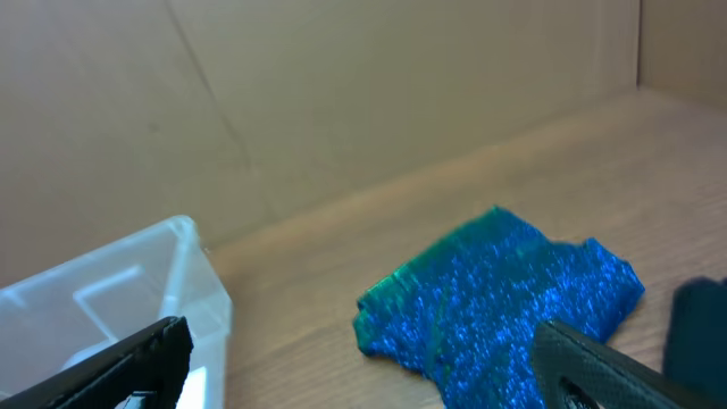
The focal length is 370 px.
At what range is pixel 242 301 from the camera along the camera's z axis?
50.6 cm

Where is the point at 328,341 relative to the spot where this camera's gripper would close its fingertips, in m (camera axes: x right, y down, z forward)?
(-0.035, 0.120, 0.317)

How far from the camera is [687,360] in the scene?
0.930 feet

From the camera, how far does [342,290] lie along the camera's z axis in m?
0.47

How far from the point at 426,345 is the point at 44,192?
0.60 m

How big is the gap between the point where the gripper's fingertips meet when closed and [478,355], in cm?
25.2

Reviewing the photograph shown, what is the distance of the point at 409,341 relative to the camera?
1.136 ft

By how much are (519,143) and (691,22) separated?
0.27m

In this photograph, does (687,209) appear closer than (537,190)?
Yes

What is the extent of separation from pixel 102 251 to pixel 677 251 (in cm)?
64.2

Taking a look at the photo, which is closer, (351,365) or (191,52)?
(351,365)

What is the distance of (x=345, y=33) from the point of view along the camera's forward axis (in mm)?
520

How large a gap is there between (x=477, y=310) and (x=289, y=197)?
15.35 inches

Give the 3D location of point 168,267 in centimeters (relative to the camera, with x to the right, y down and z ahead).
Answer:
(-25.0, 8.4, 47.8)

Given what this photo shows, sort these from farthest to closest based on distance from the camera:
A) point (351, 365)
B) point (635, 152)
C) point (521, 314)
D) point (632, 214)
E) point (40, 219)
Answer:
1. point (40, 219)
2. point (635, 152)
3. point (632, 214)
4. point (351, 365)
5. point (521, 314)

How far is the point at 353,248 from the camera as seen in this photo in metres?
0.52

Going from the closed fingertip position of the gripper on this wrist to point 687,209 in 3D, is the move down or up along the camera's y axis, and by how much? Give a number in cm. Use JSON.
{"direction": "up", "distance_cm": 2.8}

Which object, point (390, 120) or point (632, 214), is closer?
point (632, 214)

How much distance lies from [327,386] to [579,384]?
0.34 meters

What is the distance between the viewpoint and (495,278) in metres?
0.36

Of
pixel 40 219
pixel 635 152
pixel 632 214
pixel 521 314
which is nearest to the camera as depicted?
pixel 521 314

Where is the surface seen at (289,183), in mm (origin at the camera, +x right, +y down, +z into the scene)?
(-120, -33, 621)

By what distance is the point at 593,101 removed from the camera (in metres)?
0.62

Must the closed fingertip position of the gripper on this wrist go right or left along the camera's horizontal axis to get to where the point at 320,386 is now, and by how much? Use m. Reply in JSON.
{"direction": "left", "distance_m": 0.040}

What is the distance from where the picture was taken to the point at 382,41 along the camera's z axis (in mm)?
533

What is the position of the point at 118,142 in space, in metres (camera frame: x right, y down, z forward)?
(-0.357, -0.089, 0.540)

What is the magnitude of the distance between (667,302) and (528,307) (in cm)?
12.9
